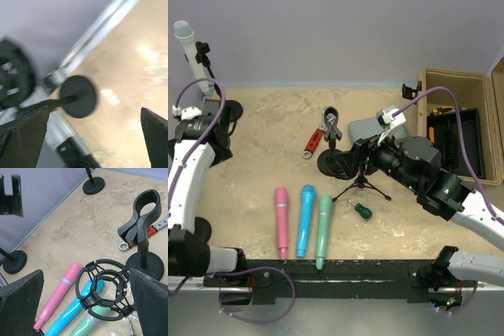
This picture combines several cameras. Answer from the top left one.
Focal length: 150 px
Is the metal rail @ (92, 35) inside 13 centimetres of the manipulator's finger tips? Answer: No.
